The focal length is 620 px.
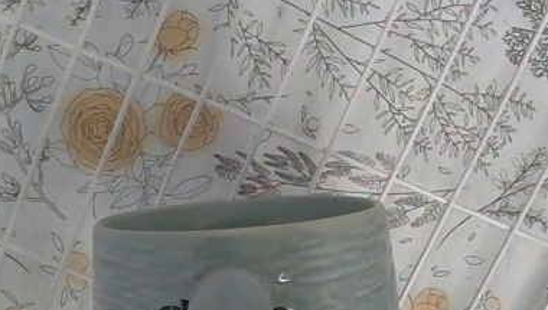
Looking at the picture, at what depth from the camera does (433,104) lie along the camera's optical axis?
0.945 ft

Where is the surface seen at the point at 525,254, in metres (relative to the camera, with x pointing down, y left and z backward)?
(0.047, -0.117, -0.291)

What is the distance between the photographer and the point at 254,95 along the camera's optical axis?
0.946ft

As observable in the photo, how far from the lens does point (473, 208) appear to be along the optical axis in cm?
29.0

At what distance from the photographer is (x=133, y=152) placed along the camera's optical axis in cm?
29.0

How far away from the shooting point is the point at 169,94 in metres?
0.29

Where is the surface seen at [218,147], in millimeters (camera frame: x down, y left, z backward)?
(-3, 26, -290)

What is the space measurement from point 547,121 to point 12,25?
0.25 m

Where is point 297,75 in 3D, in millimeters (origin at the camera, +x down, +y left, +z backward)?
(-35, -10, -288)

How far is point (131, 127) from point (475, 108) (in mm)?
156

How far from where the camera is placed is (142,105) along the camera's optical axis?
0.947 ft

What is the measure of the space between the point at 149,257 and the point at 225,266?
0.065ft

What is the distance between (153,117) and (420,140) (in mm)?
123

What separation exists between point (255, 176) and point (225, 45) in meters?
0.06

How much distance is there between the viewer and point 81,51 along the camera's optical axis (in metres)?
0.29

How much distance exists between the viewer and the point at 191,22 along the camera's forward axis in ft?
0.94

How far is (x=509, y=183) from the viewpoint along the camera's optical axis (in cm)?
29.0

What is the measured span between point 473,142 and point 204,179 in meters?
0.12
